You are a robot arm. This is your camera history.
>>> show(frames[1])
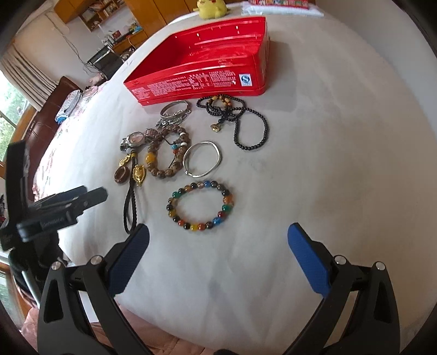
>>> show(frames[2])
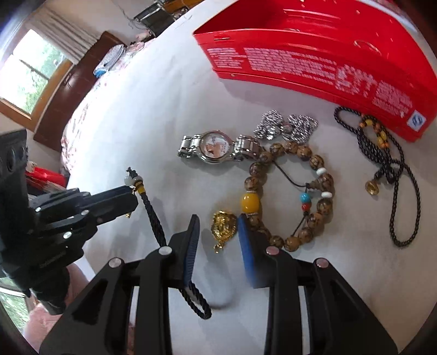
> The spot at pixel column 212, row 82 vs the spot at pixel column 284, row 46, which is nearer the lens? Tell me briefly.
Pretty sure it's the spot at pixel column 284, row 46.
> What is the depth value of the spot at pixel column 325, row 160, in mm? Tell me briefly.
I'd say 109mm.
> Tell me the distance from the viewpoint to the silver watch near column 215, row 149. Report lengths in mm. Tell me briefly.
Maybe 137mm.
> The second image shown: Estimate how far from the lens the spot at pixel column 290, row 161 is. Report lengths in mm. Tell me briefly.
I'd say 120mm.
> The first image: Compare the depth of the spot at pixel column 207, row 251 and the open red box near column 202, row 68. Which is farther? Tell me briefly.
Farther: the open red box near column 202, row 68
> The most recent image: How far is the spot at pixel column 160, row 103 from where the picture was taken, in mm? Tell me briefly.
About 207mm.
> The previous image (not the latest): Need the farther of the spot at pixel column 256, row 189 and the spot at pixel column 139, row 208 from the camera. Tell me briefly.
The spot at pixel column 139, row 208 is the farther one.
